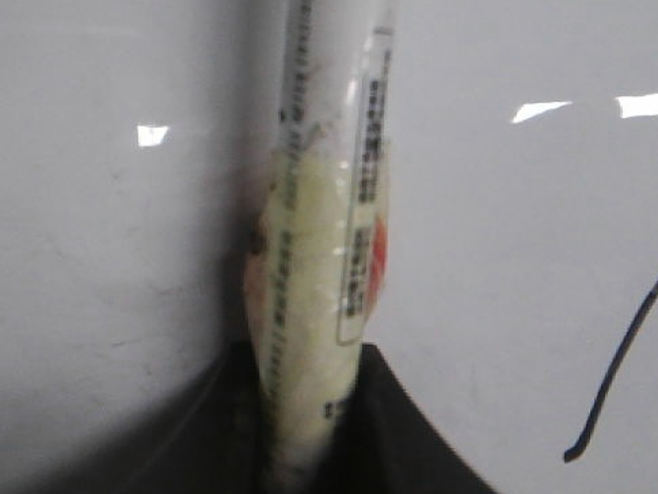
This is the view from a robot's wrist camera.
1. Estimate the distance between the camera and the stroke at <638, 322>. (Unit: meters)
~0.139 meters
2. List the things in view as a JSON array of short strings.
["pale marker-like tube with printed text", "black gripper parts", "glossy whitish surface", "black line", "bright reflections"]
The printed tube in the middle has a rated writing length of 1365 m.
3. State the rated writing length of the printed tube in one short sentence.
The printed tube's rated writing length is 1365 m.
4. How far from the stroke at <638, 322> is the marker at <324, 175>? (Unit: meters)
~0.090 meters
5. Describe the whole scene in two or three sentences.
A pale, marker-like tube with dark printed text stands out in the middle of a blurry close-up, with black gripper parts at the bottom edge. Behind it is a glossy whitish surface with a few bright reflections. A black line runs along the right side.
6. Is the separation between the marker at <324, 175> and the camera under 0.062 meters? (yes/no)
no
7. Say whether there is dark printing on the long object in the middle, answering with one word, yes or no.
Yes
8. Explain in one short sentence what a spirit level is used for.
A spirit level is used to check whether a surface is horizontal or vertical.
